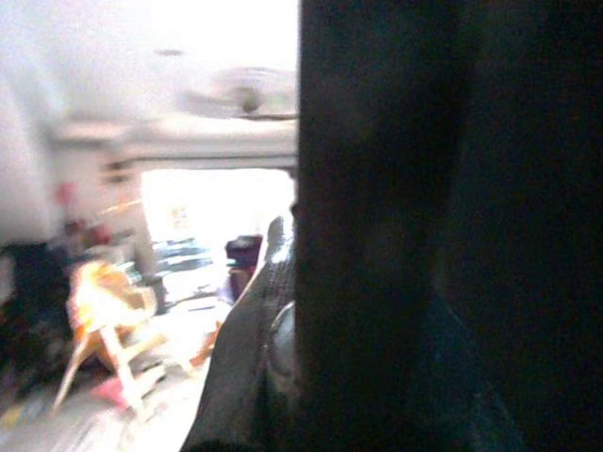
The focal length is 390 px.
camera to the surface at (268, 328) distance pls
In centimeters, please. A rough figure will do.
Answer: 6 cm
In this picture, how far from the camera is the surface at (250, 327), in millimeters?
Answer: 63 mm
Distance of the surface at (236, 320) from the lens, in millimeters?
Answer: 65 mm
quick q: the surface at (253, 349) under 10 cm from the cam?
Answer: yes
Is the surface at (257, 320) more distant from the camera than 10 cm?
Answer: no
